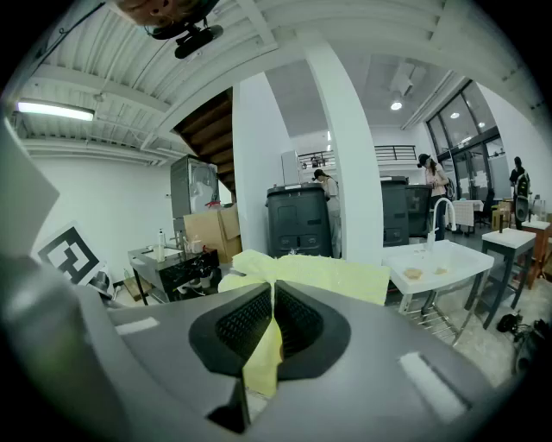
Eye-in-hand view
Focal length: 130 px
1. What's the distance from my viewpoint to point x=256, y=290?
9 cm
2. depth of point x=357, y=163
61 cm
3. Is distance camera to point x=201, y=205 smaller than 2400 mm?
yes
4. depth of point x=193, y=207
152 cm
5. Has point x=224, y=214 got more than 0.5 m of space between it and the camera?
yes
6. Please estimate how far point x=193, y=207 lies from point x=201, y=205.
13 cm
